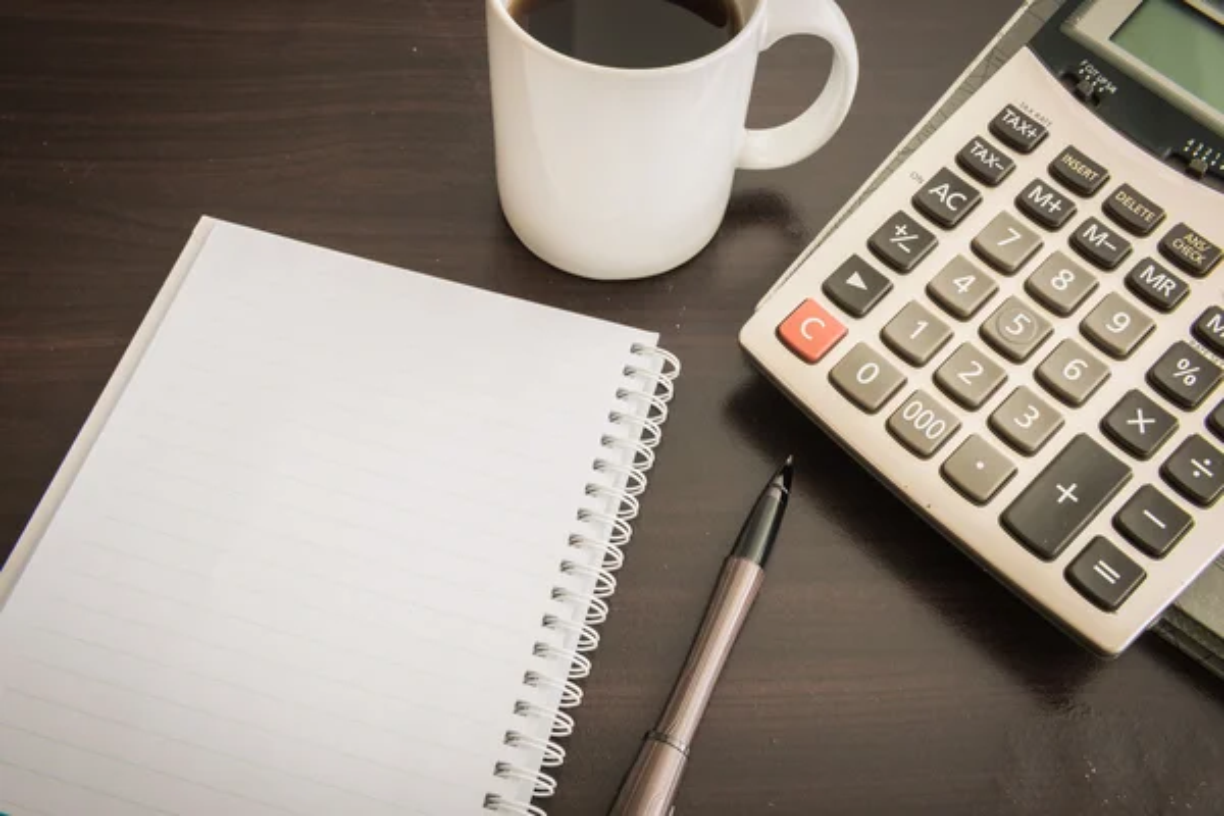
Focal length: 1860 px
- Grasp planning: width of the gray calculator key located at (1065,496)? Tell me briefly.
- 0.018 meters or so.
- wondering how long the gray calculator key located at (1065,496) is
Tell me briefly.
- Around 0.033 meters long.
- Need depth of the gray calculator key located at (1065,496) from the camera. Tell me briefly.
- Somewhere near 0.496 meters.
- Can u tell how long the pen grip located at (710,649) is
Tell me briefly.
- Somewhere around 0.052 meters.
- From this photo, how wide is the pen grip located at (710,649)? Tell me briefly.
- About 0.009 meters, judging by the image.
